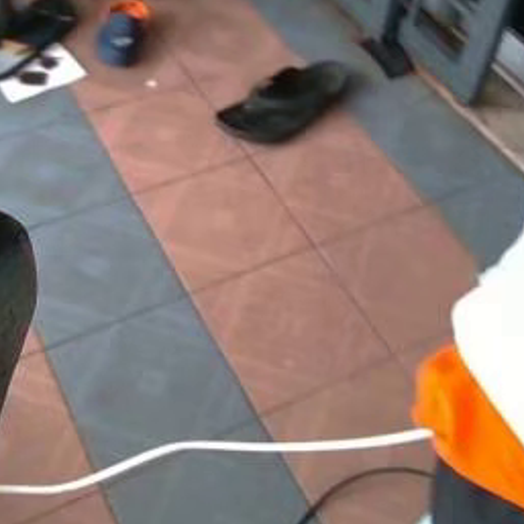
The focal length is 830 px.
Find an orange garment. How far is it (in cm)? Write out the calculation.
Location: (478, 445)
Opposite edges: (459, 472), (513, 432)
Apparent size = √((513 - 459)² + (472 - 432)²) = 67 px
Physical size ≈ 2.3 cm
Depth = focal length · physical size / apparent size = 830 · 2.3 / 67 = 28.5 cm
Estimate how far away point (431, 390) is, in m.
0.300
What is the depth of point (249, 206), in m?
1.131
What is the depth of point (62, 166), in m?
1.163
